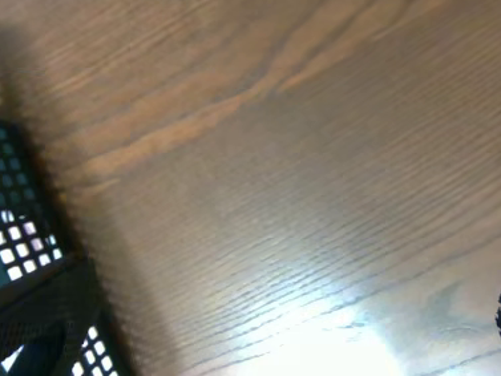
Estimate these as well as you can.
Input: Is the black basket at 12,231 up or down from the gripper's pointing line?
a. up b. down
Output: b.
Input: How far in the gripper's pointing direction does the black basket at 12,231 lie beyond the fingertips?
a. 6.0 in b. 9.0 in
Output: a.
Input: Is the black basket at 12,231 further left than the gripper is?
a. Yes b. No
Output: a.
